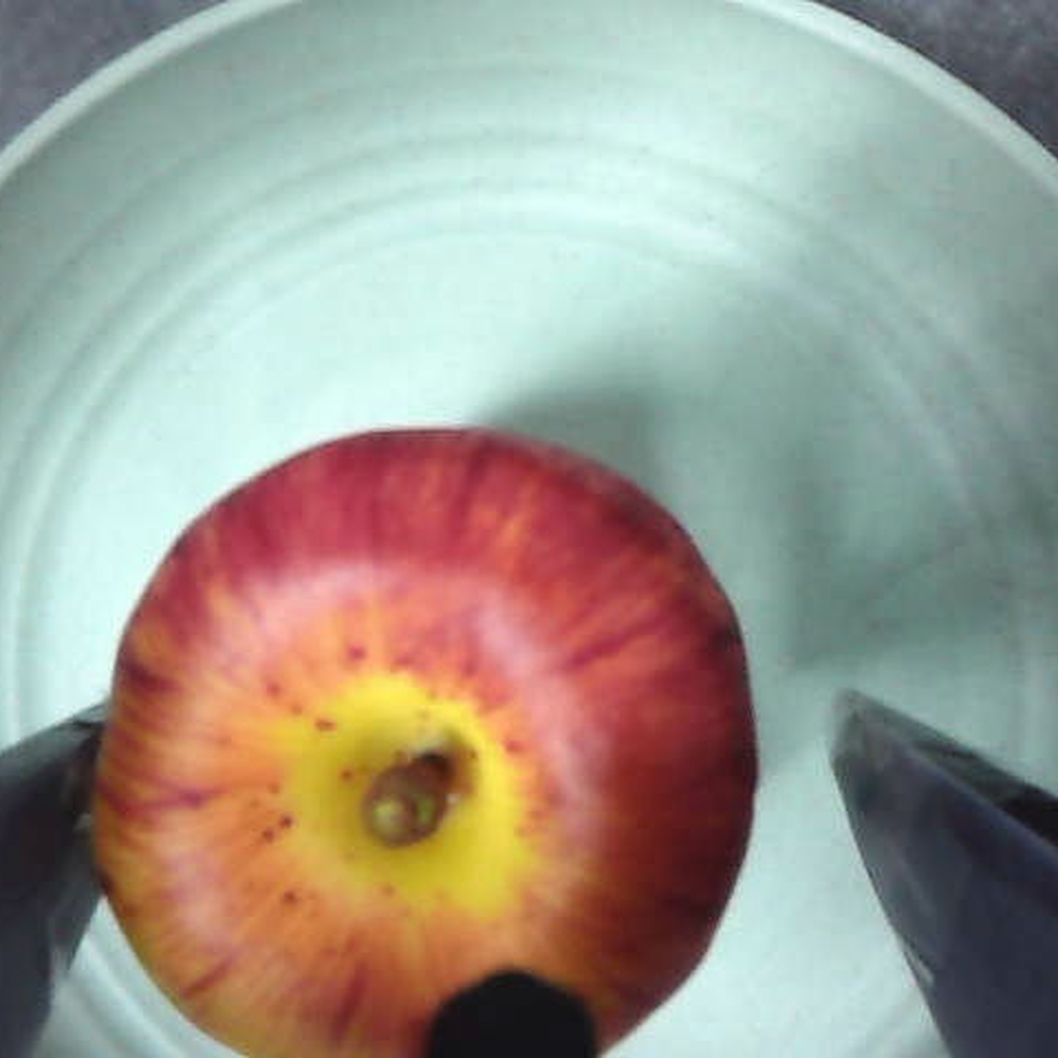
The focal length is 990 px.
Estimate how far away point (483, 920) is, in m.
0.088
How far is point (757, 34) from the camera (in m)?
0.119
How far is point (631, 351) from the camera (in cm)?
14.5
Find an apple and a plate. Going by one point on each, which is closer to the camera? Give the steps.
Apple: pixel (426, 748), depth: about 8.9 cm
Plate: pixel (721, 247), depth: about 13.6 cm
Compare the depths: 8.9 < 13.6
Closer to the camera: apple
